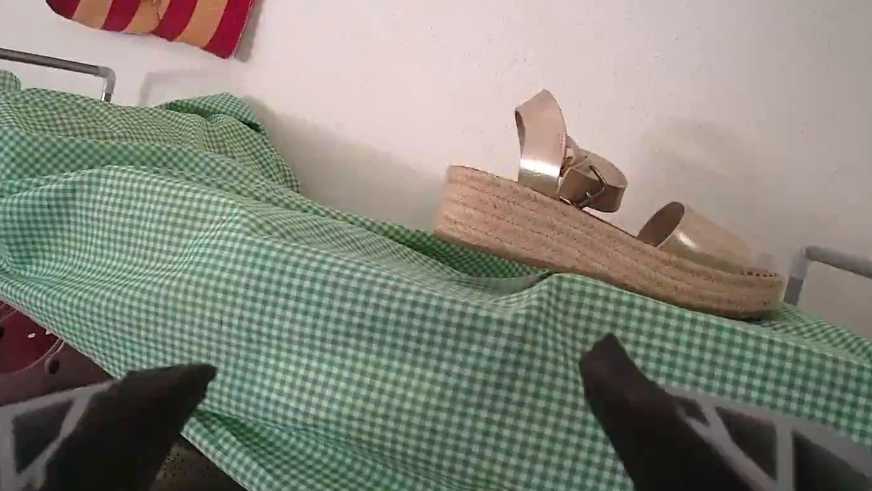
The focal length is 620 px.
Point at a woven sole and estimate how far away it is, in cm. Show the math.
Location: (488, 212)
Edge pixels: (442, 198), (779, 302)
Size in the image = √((779 − 442)² + (302 − 198)²) = 353 px
True size ≈ 24.7 cm
Depth = focal length × true size ÷ size in the image = 620 × 24.7 ÷ 353 = 43.4 cm
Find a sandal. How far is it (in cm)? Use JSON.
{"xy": [685, 261], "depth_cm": 39.8}
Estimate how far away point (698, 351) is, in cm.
31.2
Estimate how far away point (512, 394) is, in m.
0.313
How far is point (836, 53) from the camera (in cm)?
56.2
